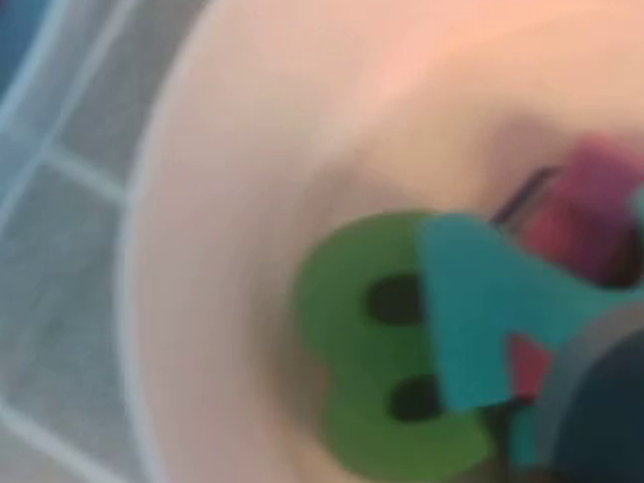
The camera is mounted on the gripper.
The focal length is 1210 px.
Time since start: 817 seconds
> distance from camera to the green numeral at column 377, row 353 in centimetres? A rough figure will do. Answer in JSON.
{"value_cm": 17}
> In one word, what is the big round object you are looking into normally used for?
Storage
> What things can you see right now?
I can see a pale round container, a green piece with two oval holes, a teal piece, some pink and purple items, a dark rounded object and grey tiles.
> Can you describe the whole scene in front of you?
I'm looking down into a large, pale pinkish round container that sits on a grey tiled surface. Inside it are a green piece with two dark oval holes, a teal piece, and some blurry pink and purple items. A dark rounded object fills the lower right corner of my view.
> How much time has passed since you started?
817 seconds have passed since I started.
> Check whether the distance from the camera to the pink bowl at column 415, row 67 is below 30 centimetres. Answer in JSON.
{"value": true}
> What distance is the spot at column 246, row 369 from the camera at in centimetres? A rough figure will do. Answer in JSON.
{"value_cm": 17}
